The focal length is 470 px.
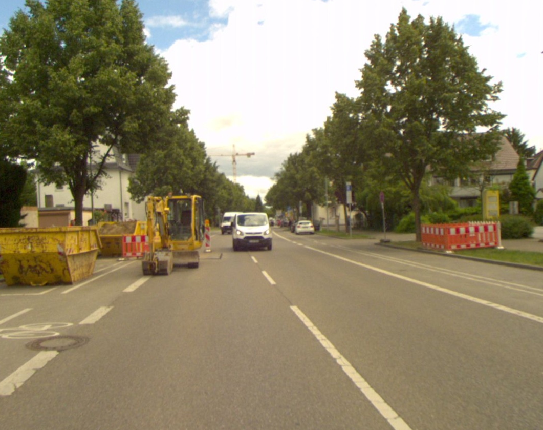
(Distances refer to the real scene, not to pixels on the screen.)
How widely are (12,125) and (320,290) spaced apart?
49.0 ft

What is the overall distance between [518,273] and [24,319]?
12.5 meters

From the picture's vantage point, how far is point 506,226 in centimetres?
2338

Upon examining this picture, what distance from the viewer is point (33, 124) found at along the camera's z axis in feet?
58.1

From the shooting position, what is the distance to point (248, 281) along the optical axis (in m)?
12.6

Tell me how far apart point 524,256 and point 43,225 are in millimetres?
31755

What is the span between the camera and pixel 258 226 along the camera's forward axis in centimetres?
2479

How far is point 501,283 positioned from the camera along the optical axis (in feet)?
37.9

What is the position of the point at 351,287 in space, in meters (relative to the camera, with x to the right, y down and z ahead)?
(1.84, 1.72, 11.18)

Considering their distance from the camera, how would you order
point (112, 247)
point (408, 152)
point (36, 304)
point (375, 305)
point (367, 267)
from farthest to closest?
1. point (408, 152)
2. point (112, 247)
3. point (367, 267)
4. point (36, 304)
5. point (375, 305)

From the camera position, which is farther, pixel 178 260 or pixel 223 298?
pixel 178 260

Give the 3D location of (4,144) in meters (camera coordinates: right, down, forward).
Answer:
(-11.67, -3.05, 19.57)

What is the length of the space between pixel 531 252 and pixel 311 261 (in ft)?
25.8

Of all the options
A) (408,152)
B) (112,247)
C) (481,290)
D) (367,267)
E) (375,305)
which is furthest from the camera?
(408,152)

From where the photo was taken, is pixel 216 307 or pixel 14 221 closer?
pixel 216 307

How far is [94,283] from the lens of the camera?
12.7 metres

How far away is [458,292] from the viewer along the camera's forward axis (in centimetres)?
1044

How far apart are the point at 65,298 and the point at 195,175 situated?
3855cm

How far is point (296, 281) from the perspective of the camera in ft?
40.5

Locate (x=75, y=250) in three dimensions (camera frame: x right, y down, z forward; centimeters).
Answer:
(-502, 92, 1152)

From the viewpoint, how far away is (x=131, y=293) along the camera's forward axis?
10769 millimetres

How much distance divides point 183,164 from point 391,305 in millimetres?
42676
